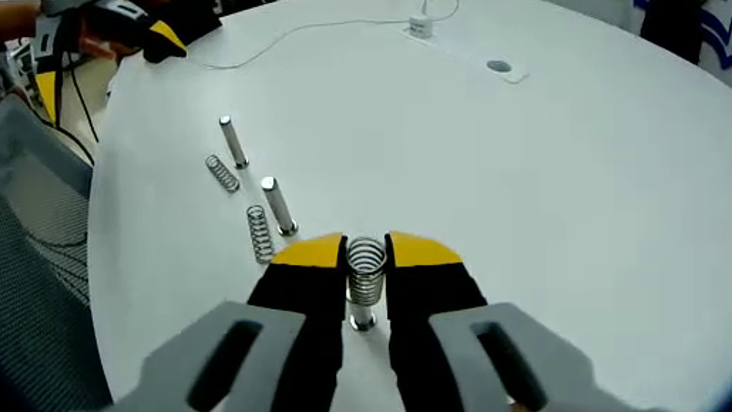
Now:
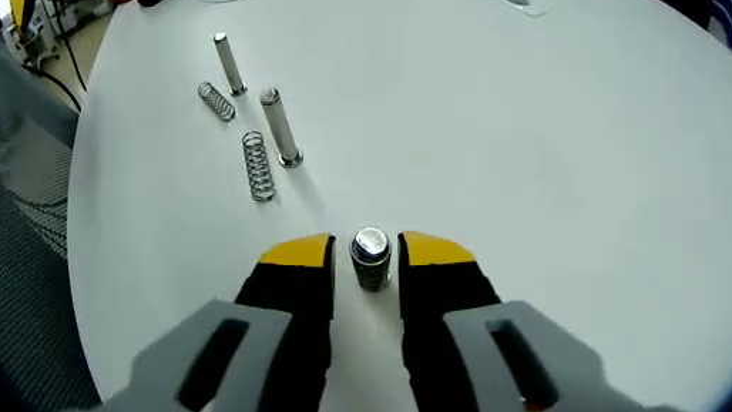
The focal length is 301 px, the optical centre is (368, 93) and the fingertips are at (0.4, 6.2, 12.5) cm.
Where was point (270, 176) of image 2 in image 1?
[270, 243]
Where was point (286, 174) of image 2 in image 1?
[284, 241]
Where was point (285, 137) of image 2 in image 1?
[283, 212]
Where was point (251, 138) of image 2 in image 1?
[254, 211]
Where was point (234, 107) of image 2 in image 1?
[238, 180]
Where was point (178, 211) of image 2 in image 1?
[192, 266]
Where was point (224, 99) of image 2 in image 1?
[229, 172]
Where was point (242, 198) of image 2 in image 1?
[247, 259]
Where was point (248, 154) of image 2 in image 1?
[252, 224]
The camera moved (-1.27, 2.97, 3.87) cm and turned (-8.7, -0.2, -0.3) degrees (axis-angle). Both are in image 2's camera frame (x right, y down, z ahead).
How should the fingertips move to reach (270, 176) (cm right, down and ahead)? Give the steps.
In image 1: (270, 243)
Lens distortion: too large to triangulate
Depth ≈ 18.1 cm
Right of the camera ≈ -6.3 cm
Down from the camera ≈ 5.4 cm
Offset = (right, down, depth) - fingertips = (-6.3, 5.4, 18.1) - (0.4, 6.2, 12.5) = (-6.7, -0.8, 5.6) cm
Between the fingers? no
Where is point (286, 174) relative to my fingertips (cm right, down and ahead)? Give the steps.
In image 1: (284, 241)
Lens distortion: too large to triangulate
Depth ≈ 18.8 cm
Right of the camera ≈ -5.4 cm
Down from the camera ≈ 5.4 cm
Offset = (right, down, depth) - fingertips = (-5.4, 5.4, 18.8) - (0.4, 6.2, 12.5) = (-5.8, -0.8, 6.3) cm
Between the fingers? no
